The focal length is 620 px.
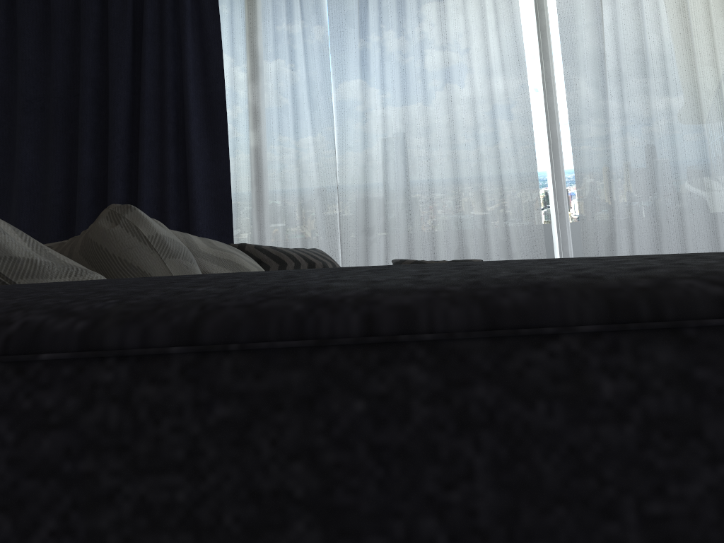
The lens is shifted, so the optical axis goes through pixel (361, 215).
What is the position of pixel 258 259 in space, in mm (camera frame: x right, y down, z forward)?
(-401, 168, 2416)

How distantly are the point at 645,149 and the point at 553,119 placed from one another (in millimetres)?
509

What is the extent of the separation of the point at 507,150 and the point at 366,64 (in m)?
0.93

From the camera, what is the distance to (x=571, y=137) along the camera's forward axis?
3.38 metres

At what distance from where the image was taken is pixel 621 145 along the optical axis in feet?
11.0

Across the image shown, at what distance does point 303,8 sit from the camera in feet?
12.0

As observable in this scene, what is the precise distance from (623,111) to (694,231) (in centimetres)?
73

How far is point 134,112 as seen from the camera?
12.0ft

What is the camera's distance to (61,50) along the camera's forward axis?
369 cm

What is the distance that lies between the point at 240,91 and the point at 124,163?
0.79 m

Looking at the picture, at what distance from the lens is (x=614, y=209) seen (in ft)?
10.7

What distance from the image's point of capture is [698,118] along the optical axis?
3.29 metres

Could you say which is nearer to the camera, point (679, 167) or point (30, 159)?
point (679, 167)

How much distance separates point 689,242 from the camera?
3.26 metres

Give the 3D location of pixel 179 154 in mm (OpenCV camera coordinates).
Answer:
(-1054, -355, 3614)

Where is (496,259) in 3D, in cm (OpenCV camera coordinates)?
(74, 24, 342)

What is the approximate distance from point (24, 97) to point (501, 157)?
110 inches

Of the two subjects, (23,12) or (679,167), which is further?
(23,12)

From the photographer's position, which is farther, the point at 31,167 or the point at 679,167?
the point at 31,167

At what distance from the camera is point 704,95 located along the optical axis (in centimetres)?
338

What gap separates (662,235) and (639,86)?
0.81 m
